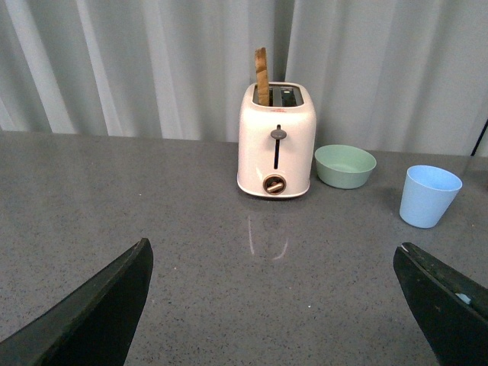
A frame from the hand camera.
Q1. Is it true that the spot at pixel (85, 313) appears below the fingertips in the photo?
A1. yes

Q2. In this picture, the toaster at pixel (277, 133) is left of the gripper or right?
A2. right

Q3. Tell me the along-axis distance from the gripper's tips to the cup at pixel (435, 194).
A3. approx. 12.2 inches

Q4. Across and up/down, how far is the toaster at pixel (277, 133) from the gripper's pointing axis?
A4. right 1.7 inches and down 3.6 inches

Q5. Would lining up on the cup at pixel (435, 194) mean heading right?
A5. yes

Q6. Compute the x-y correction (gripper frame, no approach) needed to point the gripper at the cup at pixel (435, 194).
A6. right 11.0 inches and down 6.5 inches

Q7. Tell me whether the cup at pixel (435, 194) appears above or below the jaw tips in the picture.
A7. above

